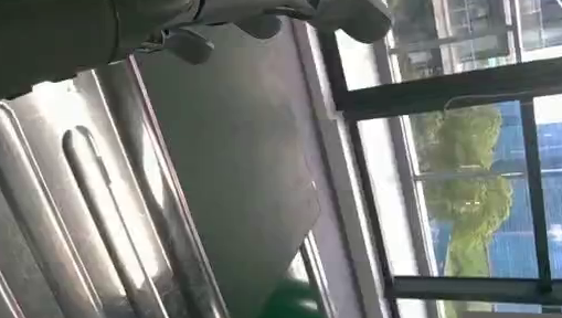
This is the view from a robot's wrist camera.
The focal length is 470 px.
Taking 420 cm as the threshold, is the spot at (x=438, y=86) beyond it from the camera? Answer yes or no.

No.

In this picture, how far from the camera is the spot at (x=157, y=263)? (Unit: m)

Roughly 0.320 m.

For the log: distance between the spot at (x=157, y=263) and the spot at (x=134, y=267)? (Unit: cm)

Roughly 1.9 cm in a straight line.

